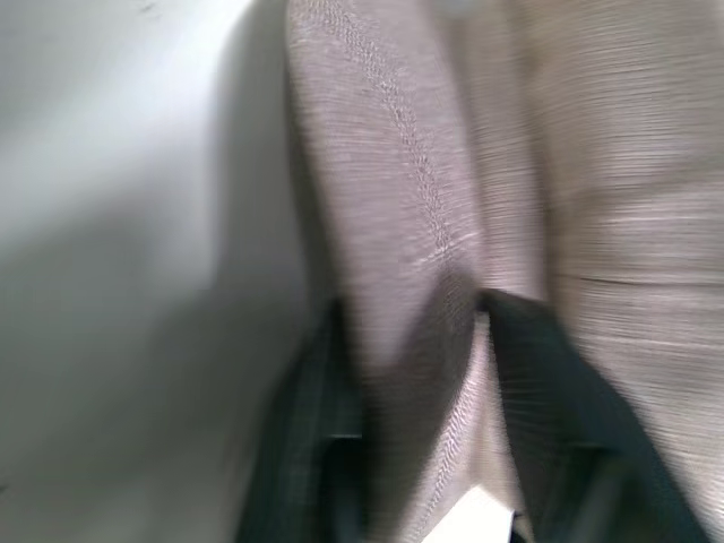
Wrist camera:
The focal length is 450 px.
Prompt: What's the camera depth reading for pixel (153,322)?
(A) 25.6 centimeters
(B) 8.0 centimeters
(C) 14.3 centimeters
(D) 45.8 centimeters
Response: (B)

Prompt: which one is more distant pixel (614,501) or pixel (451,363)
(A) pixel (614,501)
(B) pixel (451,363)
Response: (B)

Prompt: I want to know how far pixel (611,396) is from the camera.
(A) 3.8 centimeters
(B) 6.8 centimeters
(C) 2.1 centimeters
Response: (B)

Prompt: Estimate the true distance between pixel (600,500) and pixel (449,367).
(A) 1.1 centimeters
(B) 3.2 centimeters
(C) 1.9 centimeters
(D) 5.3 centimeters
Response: (B)

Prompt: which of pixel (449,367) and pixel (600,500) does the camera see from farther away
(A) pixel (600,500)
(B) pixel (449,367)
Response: (B)

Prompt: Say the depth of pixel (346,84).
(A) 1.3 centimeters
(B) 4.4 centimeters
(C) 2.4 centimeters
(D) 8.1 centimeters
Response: (D)

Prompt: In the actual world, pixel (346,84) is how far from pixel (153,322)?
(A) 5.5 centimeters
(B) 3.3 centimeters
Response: (A)

